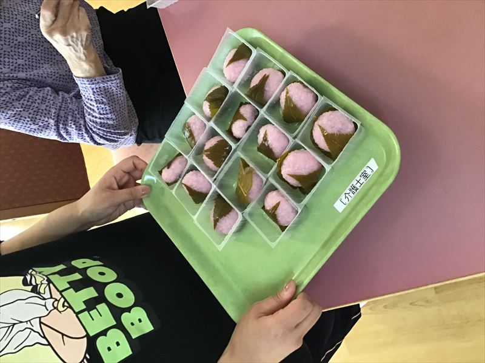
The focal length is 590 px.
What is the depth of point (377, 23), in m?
0.712
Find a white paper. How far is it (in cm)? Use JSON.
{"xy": [356, 185], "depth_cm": 67.9}
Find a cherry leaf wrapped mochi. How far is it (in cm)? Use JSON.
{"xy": [332, 132], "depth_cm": 67.8}
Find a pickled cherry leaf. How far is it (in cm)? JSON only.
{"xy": [244, 181], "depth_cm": 73.5}
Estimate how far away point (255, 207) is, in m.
0.746
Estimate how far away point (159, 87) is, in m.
1.033
